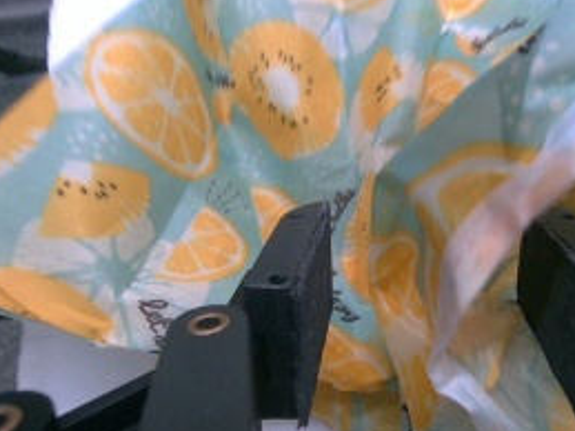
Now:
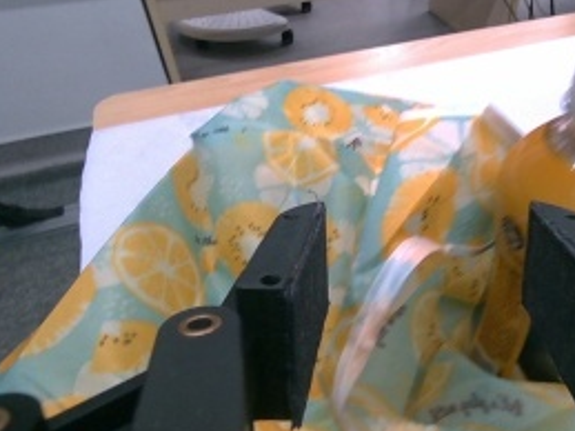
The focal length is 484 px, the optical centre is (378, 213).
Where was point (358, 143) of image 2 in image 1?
out of view
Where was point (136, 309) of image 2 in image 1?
[119, 150]
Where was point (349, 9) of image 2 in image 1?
out of view
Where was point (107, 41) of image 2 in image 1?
out of view
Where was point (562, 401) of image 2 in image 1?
out of view
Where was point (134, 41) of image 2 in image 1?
out of view
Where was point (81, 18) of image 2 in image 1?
out of view
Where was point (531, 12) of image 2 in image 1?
out of view
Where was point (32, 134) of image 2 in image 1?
out of view
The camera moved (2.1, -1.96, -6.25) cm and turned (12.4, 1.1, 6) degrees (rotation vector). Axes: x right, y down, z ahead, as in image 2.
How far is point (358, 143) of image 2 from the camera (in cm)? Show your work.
Same point in image 1: out of view, so can't triangulate
Estimated depth: about 31.0 cm
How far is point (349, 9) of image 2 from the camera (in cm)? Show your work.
Same point in image 1: out of view, so can't triangulate
Estimated depth: about 216.6 cm
